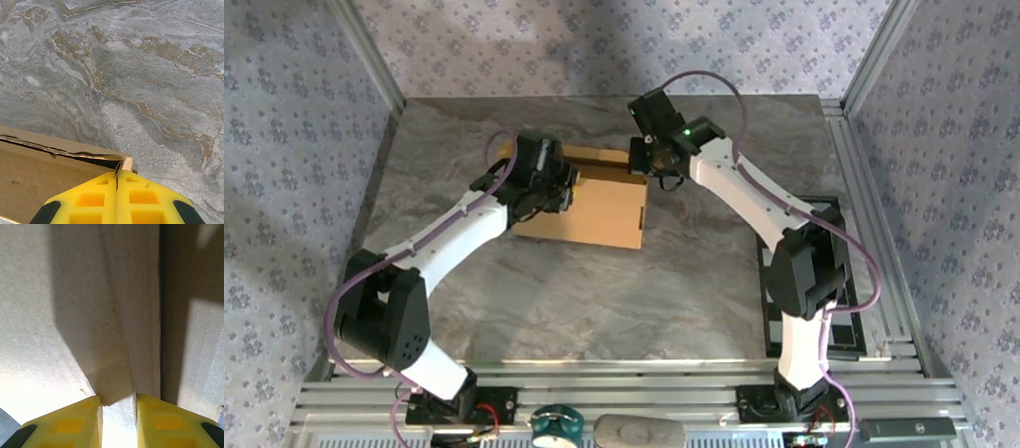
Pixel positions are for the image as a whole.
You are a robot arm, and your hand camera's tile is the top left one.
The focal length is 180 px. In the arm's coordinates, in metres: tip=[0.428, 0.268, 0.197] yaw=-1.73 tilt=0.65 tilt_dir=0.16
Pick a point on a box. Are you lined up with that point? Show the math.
Box: pixel (20, 179)
Where the gripper would land if lowered straight down: (144, 156)
Error right in the picture: about -0.062 m
Error up in the picture: about -0.002 m
Picture right, in the arm's axes = (cos(yaw), sin(yaw)) = (cos(-1.73), sin(-1.73)) = (-0.159, -0.987)
Picture up, in the arm's axes = (-sin(yaw), cos(yaw)) = (0.987, -0.159)
Move = error right * picture right + error up * picture up = -0.062 * (-0.159, -0.987) + (-0.002) * (0.987, -0.159) = (0.008, 0.062) m
Goal = tip + move = (0.428, 0.268) + (0.008, 0.062) = (0.436, 0.330) m
Length of the move = sqrt(0.008^2 + 0.062^2) = 0.063 m
Lined up (within 0.02 m)? 0.063 >= 0.02, so no
